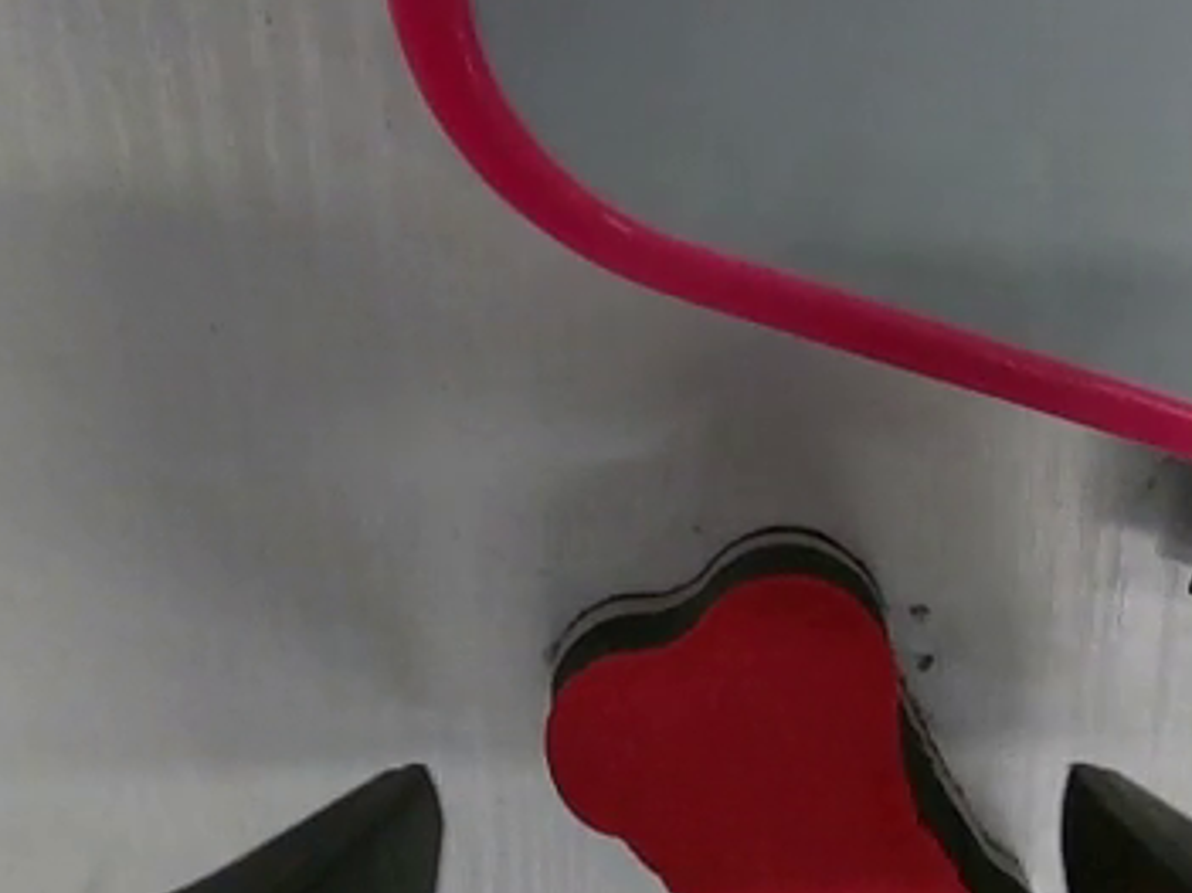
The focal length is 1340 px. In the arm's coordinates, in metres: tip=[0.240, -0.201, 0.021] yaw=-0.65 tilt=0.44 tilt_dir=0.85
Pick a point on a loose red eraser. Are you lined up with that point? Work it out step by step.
Loose red eraser: at (806, 843)
Where the gripper would land: (748, 795)
Error right in the picture ≈ 0.006 m
Error up in the picture ≈ -0.005 m
Picture right, in the arm's axes = (cos(yaw), sin(yaw)) = (cos(-0.65), sin(-0.65)) = (0.796, -0.605)
Picture up, in the arm's axes = (-sin(yaw), cos(yaw)) = (0.605, 0.796)
Move = error right * picture right + error up * picture up = 0.006 * (0.796, -0.605) + (-0.005) * (0.605, 0.796) = (0.002, -0.008) m
New position = tip + move = (0.240, -0.201) + (0.002, -0.008) = (0.242, -0.209) m
Distance to move = sqrt(0.002^2 + (-0.008)^2) = 0.008 m
Lined up (within 0.02 m)? 0.008 < 0.02, so yes
